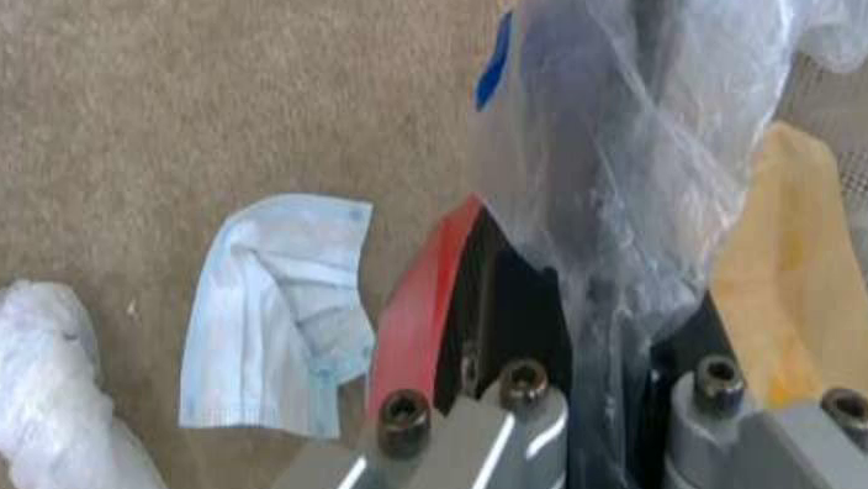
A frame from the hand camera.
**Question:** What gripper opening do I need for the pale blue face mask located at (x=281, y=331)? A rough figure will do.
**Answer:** Close to 0.10 m.

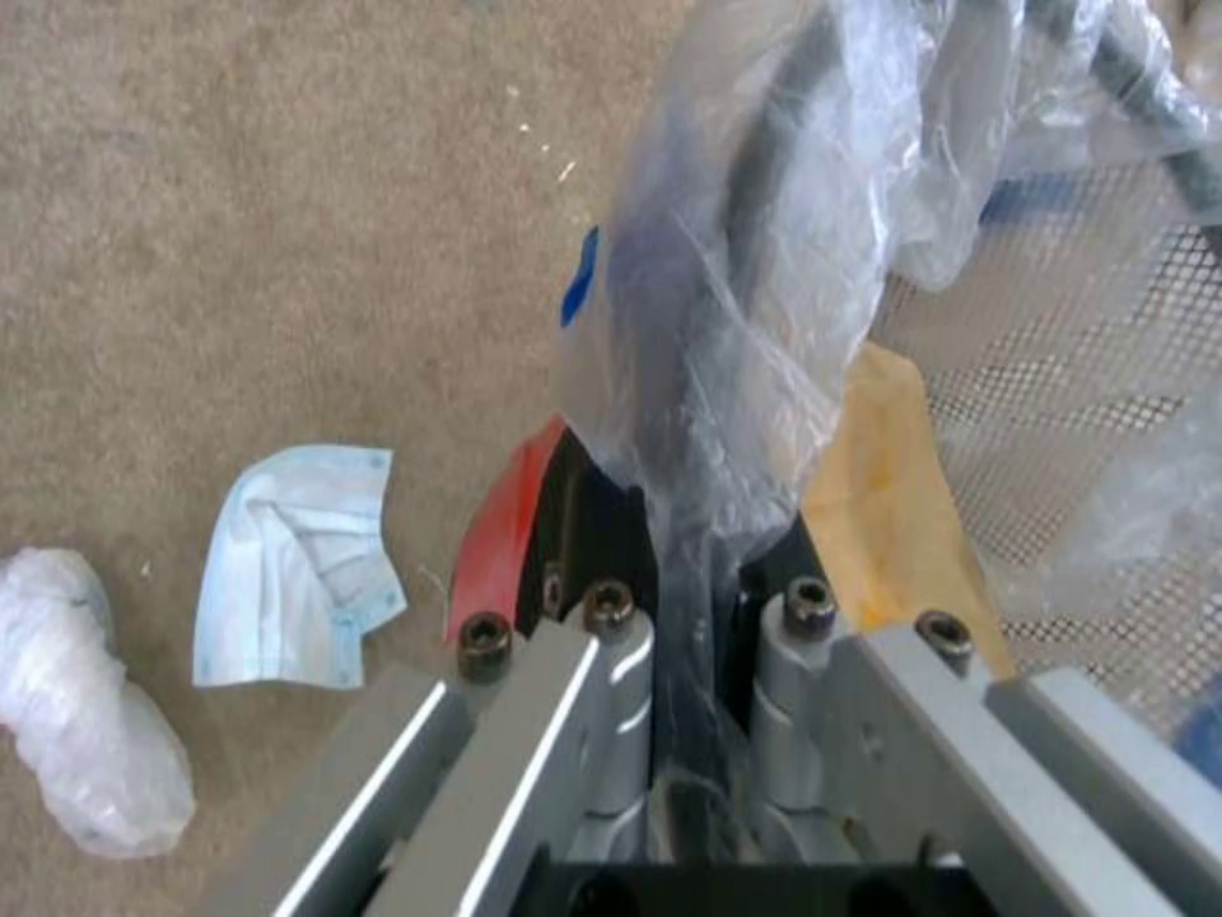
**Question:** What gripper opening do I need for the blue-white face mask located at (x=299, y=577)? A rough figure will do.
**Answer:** Close to 0.10 m.

